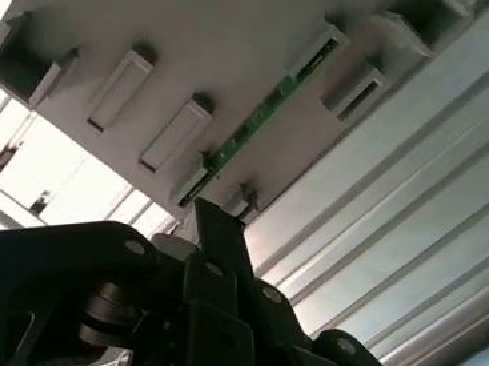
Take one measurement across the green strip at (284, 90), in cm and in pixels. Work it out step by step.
Actual size ≈ 10.7 cm
Opposite edges: (206, 171), (334, 39)
Size in pixels = √((334 − 206)² + (171 − 39)²) = 184 px
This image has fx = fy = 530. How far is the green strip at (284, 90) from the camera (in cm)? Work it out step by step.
Distance from the camera = focal length × actual size / size in pixels = 530 × 10.7 / 184 = 30.8 cm
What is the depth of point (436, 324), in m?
0.426
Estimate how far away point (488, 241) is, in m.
0.385
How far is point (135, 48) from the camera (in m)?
0.321
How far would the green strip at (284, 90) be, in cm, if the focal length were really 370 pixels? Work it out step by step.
Distance from the camera = focal length × actual size / size in pixels = 370 × 10.7 / 184 = 21.5 cm
